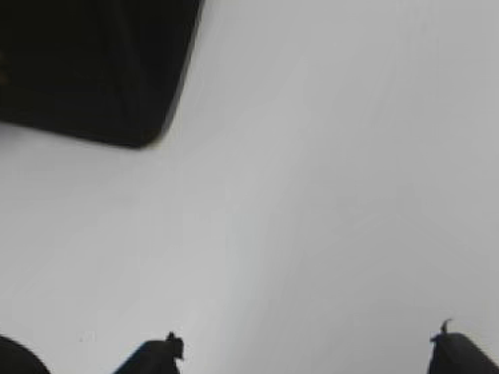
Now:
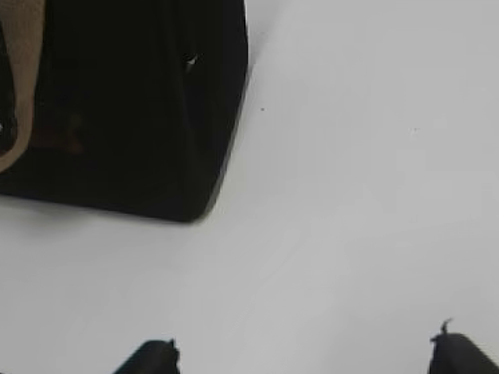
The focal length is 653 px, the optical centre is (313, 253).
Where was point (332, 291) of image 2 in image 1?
[286, 244]
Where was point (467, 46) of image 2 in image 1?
out of view
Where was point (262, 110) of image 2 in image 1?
[225, 0]
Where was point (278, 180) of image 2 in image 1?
[238, 101]
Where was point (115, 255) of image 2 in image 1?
[56, 183]
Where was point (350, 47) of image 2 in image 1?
out of view
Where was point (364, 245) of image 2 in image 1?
[325, 191]
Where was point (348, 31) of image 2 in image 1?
out of view
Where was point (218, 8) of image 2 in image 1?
out of view
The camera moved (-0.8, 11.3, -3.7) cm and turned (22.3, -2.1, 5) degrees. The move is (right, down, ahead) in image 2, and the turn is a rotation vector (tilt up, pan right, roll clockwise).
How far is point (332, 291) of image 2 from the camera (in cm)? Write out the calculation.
Match in image 1: (286, 244)
Lens distortion: small
Without the rotation = (286, 244) rotated by (-22.3, 2.1, -5) degrees = (320, 512)
Shift in y = 512 - 291 = 221 px
Pixels from centre = 512 - 253 = 259 px
Depth = (focal length × move down - pixels from centre × move ahead) / shift = (653 × 11.3 - 259 × (-3.7)) / 221 = (7378.9 - (-958.3)) / 221 = 8337.2 / 221 = 37.7 cm
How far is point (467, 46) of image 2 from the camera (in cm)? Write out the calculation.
Match in image 1: out of view, so can't triangulate
Estimated depth ≈ 48.9 cm
